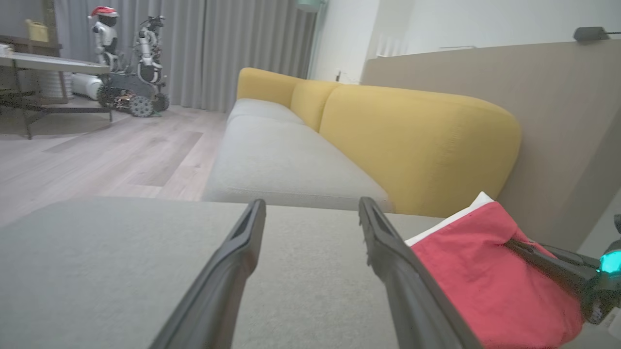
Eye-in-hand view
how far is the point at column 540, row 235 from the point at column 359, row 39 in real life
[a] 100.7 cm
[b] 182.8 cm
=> b
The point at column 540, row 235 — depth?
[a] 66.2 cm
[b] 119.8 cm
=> a
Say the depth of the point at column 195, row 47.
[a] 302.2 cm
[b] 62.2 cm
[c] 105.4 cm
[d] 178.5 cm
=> a
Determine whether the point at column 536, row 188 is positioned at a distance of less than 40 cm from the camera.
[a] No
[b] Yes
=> a
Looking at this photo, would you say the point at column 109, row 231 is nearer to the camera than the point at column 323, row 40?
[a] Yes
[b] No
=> a
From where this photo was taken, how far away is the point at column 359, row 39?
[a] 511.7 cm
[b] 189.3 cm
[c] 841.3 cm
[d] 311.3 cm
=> b
